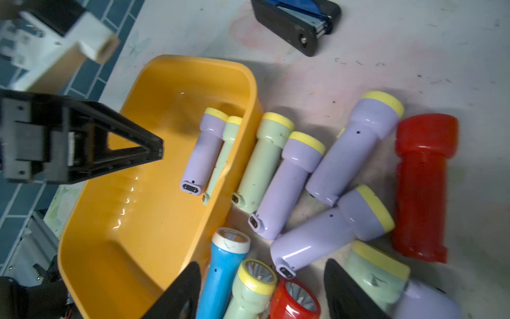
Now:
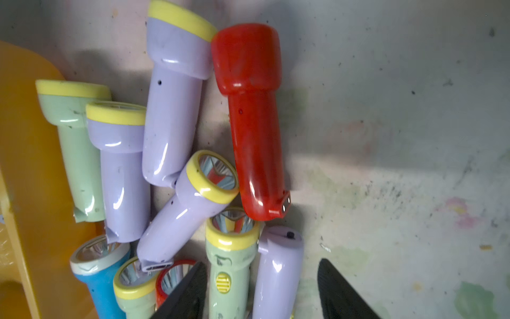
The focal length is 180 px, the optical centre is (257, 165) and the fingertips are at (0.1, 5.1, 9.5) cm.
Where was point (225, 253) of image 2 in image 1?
[383, 275]
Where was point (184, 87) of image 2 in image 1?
[371, 139]
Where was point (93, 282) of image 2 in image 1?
[221, 262]
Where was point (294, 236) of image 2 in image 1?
[446, 295]
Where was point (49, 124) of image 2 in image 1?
[255, 137]
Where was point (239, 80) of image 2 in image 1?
[430, 144]
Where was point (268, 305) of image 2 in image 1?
out of view
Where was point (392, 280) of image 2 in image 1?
out of view
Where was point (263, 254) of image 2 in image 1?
[412, 298]
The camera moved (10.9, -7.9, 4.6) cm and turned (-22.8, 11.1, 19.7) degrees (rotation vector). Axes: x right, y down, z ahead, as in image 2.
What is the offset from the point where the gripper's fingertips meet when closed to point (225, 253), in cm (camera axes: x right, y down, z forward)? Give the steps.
Same point in image 1: (383, 275)
Lens distortion: small
Corrected for the turn = (383, 275) rotated by (22.8, -11.1, -19.7) degrees = (340, 155)
Shift in x = 340 − 225 = 115 px
Pixels from centre = 340 − 257 = 83 px
Depth = (focal length × move right − pixels from centre × move ahead) ÷ shift = (180 × 10.9 − 83 × 4.6) ÷ 115 = (1962 − 381.8) ÷ 115 = 1580.2 ÷ 115 = 13.7 cm
Right of the camera ≈ -2.4 cm
Down from the camera ≈ 6.3 cm
From the fingertips = (right, down, depth) − fingertips = (-2.4, 6.3, 13.7) − (0.1, 5.1, 9.5) = (-2.5, 1.2, 4.2) cm
Between the fingers? no
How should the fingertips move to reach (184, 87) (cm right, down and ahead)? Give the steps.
Same point in image 1: (371, 139)
Lens distortion: small
Corrected for the turn = (371, 139) rotated by (22.8, -11.1, -19.7) degrees = (314, 28)
Shift in x = 314 − 184 = 130 px
Pixels from centre = 314 − 257 = 57 px
Depth = (focal length × move right − pixels from centre × move ahead) ÷ shift = (180 × 10.9 − 57 × 4.6) ÷ 130 = (1962 − 262.2) ÷ 130 = 1699.8 ÷ 130 = 13.1 cm
Right of the camera ≈ -5.3 cm
Down from the camera ≈ -5.3 cm
From the fingertips = (right, down, depth) − fingertips = (-5.3, -5.3, 13.1) − (0.1, 5.1, 9.5) = (-5.4, -10.4, 3.6) cm
Between the fingers? no
